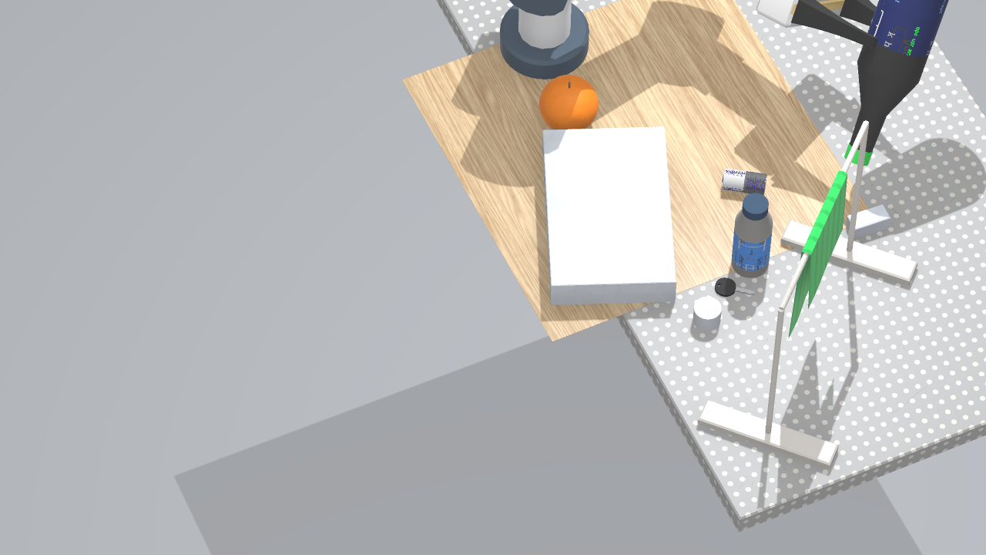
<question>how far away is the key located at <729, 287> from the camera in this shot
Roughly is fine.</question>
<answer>4.6 m</answer>
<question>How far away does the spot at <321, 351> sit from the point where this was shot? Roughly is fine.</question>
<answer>5.7 m</answer>
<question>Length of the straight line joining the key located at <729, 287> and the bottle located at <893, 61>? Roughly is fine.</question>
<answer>0.3 m</answer>
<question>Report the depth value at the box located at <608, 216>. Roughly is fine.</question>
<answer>4.6 m</answer>
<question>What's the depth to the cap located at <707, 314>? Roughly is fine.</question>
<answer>4.6 m</answer>
